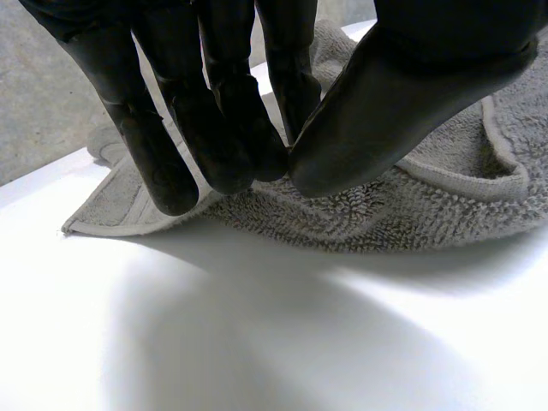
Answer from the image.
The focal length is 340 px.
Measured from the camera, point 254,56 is 78 cm away.
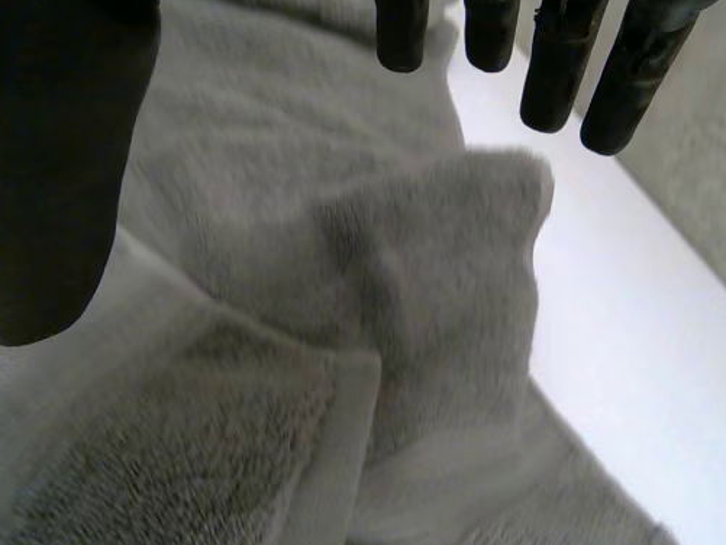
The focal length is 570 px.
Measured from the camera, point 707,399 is 40 cm away.
